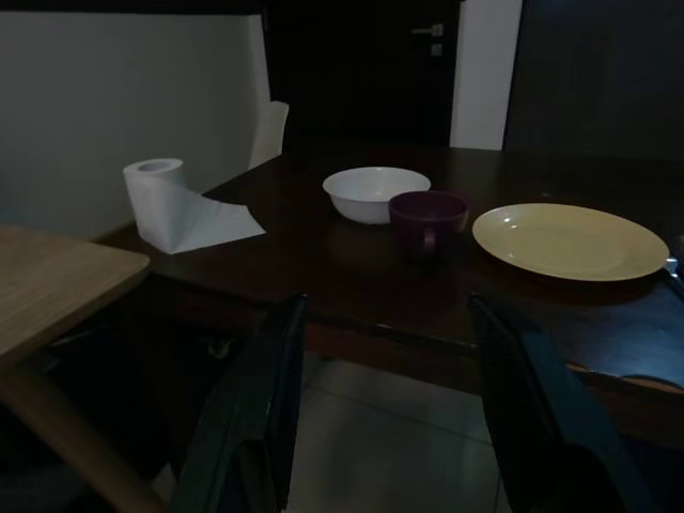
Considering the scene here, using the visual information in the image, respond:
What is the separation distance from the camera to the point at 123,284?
462 millimetres

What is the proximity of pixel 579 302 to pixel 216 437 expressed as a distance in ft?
1.439

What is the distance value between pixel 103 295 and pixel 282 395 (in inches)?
17.17

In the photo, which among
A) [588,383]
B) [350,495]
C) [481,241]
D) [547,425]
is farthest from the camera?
[350,495]

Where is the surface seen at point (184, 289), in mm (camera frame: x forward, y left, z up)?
(512, 187, -46)

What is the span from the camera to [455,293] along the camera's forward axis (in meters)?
0.451

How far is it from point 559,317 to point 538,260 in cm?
10.3

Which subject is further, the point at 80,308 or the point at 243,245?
the point at 243,245

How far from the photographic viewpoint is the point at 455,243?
54.8 cm

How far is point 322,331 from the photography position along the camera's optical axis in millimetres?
453

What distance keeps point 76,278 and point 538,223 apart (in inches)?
22.55

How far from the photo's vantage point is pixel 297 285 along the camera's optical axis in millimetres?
484

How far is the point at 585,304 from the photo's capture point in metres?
0.421

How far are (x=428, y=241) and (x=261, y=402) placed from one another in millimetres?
433

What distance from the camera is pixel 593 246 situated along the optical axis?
518 mm

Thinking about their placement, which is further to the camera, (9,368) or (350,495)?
(350,495)

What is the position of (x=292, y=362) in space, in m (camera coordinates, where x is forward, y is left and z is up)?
(0.083, 0.010, -0.022)

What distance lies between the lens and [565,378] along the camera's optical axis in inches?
2.91

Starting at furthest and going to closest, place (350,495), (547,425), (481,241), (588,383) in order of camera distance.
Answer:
(350,495)
(481,241)
(588,383)
(547,425)

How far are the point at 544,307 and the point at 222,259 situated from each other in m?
0.373

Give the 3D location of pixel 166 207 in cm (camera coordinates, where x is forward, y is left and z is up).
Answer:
(55.4, 22.5, 5.5)

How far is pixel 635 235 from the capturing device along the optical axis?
1.692 ft

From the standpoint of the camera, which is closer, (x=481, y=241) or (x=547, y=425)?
(x=547, y=425)
